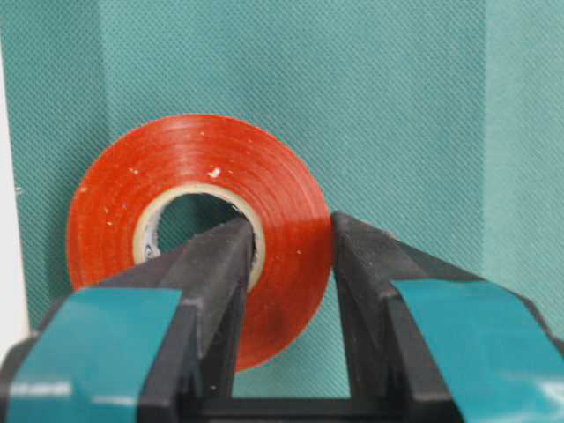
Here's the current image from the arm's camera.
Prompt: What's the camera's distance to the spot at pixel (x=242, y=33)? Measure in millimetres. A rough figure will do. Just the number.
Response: 169

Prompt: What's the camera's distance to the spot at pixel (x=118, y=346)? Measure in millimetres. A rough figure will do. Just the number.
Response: 79

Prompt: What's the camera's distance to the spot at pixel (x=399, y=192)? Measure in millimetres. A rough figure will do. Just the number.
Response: 175

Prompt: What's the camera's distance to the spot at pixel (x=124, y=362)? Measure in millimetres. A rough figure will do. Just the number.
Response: 76

